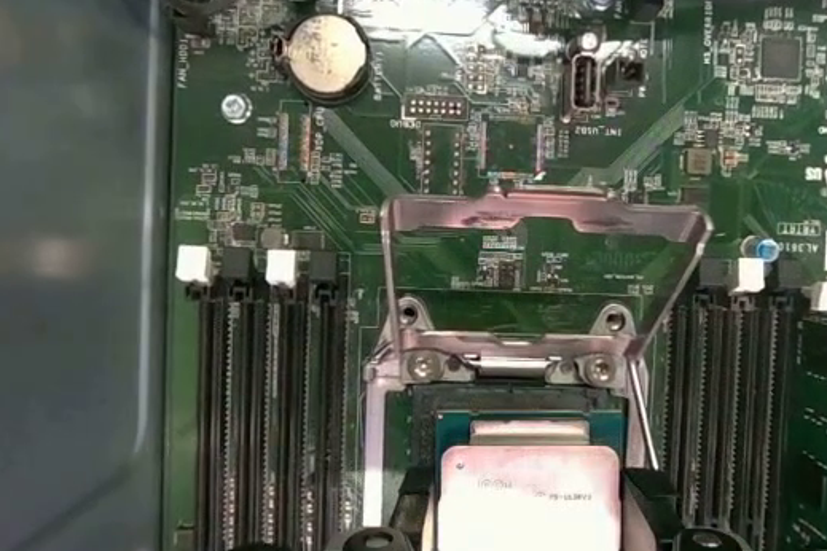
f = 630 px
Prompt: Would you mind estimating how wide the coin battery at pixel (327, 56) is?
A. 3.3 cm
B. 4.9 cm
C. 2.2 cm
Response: C. 2.2 cm

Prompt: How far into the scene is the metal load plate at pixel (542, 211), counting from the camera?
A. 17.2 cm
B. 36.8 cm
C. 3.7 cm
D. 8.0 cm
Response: A. 17.2 cm

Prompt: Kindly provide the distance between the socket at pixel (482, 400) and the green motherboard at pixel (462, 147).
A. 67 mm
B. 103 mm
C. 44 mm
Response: A. 67 mm

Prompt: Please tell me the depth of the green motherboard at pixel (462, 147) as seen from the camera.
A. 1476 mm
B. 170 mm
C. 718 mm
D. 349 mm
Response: B. 170 mm

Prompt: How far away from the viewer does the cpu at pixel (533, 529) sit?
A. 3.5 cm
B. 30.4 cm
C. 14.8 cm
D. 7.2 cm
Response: C. 14.8 cm

